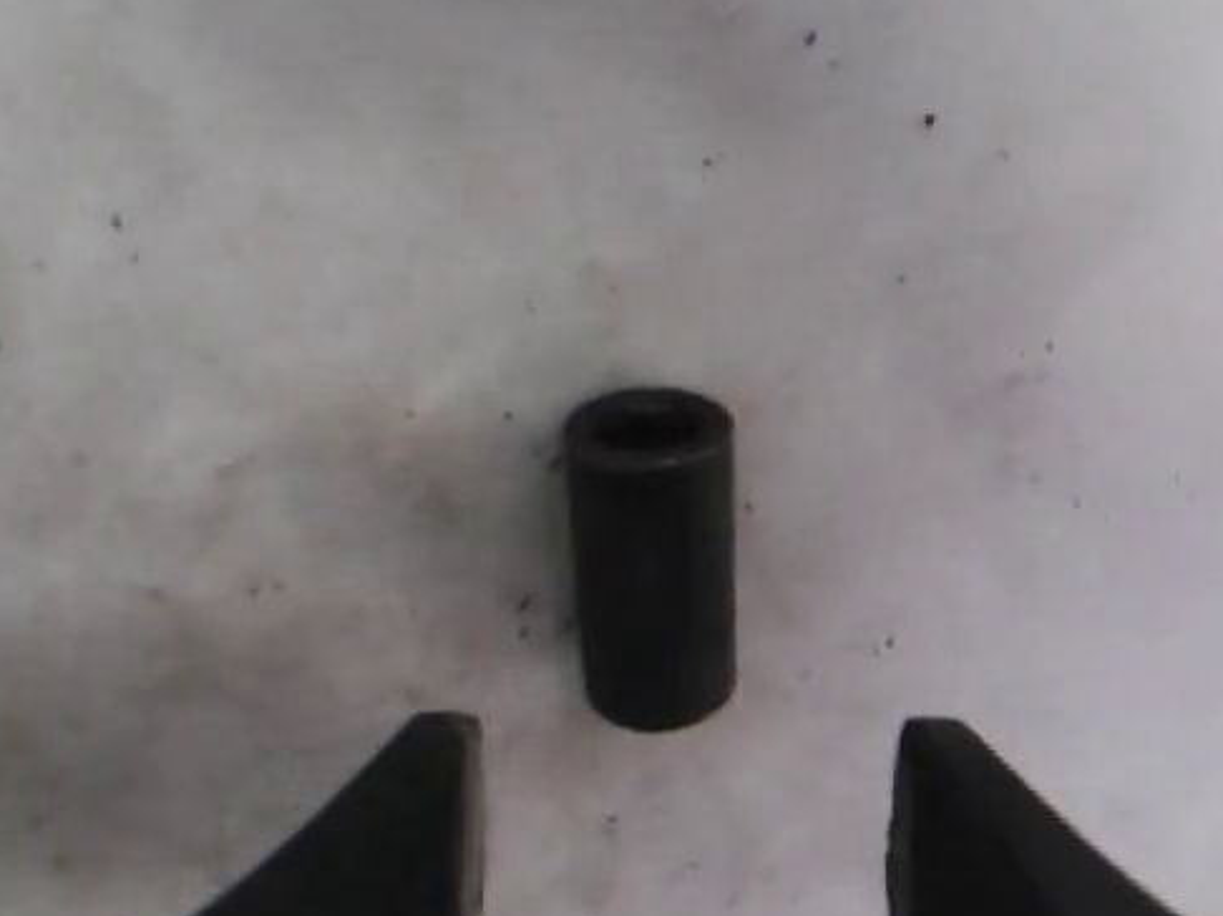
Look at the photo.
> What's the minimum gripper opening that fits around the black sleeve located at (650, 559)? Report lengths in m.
Approximately 0.019 m
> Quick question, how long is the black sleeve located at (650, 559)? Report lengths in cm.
Approximately 4.0 cm
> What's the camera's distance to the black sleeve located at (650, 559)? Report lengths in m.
Approximately 0.133 m
